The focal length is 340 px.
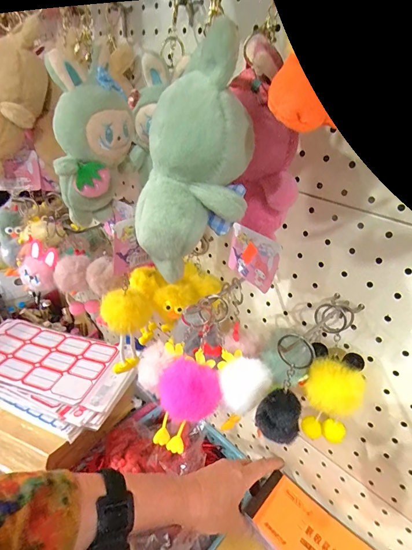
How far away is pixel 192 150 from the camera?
0.679 feet

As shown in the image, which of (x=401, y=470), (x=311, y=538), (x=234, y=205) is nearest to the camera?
(x=234, y=205)

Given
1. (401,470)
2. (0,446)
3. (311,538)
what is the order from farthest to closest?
(0,446) > (311,538) > (401,470)

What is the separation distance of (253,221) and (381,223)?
0.11m

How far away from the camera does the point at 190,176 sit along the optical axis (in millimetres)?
219

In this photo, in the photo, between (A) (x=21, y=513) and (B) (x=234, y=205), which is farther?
(A) (x=21, y=513)

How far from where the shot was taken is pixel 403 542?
37.3 centimetres

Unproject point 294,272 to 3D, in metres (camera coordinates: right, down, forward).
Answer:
(0.098, -0.002, 0.370)

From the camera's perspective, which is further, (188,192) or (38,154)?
(38,154)

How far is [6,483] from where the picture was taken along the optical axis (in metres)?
0.30

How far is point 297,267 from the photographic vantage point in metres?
0.37

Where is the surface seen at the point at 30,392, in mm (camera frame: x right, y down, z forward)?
(-244, 164, 469)

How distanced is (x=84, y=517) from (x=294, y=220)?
34.8 cm

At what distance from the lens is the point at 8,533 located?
0.866 ft

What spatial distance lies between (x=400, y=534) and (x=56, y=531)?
35.8 centimetres

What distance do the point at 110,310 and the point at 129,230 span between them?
13.5 cm

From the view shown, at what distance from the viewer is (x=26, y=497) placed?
285 millimetres

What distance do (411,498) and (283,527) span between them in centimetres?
14.8

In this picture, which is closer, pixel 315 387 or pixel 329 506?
pixel 315 387

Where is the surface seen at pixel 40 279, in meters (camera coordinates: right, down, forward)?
(-0.233, 0.007, 0.474)

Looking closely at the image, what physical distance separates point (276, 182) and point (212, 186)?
0.250ft

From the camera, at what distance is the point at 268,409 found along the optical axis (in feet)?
0.92

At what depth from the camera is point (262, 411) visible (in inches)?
11.23
